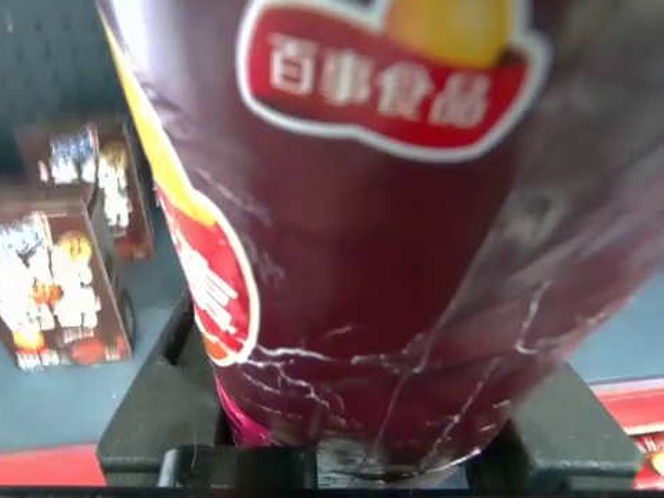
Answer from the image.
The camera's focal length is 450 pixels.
* **the can at (x=385, y=208) distance from viewpoint:** 4.0 cm
* **distance camera to the point at (x=11, y=252):** 27.0 cm
* **the point at (x=25, y=472) z distance from camera:** 29.3 cm
* **3D dist the point at (x=350, y=328) to the point at (x=25, y=472):** 35.3 cm
